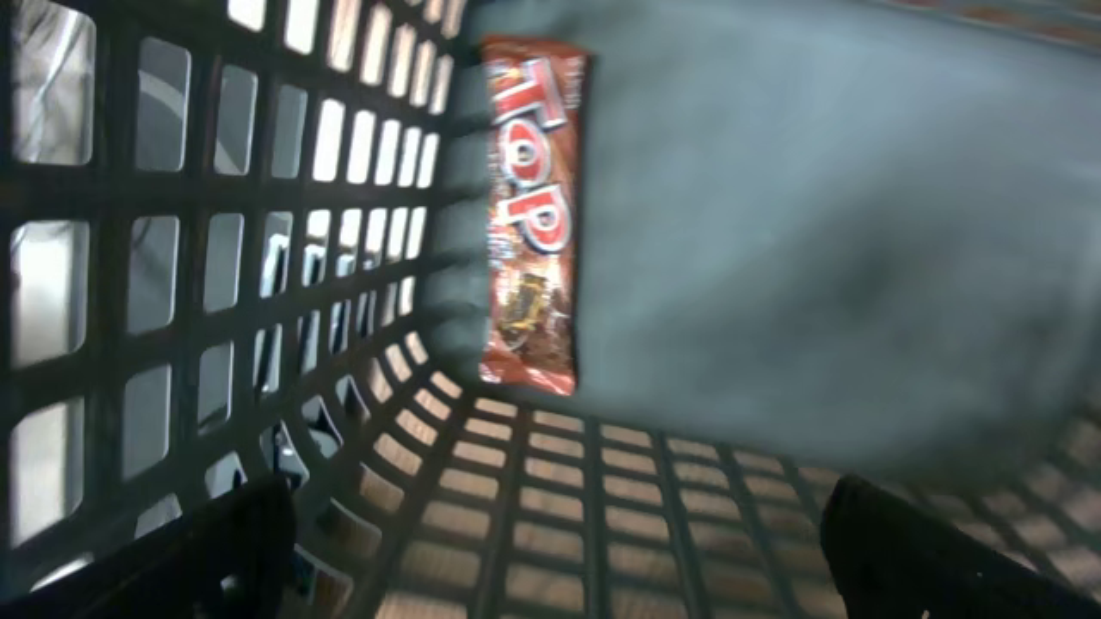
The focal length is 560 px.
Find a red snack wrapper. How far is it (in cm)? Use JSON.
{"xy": [537, 67], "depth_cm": 25.9}
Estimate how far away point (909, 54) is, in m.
0.271
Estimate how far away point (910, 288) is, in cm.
29.6
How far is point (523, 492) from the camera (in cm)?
23.2
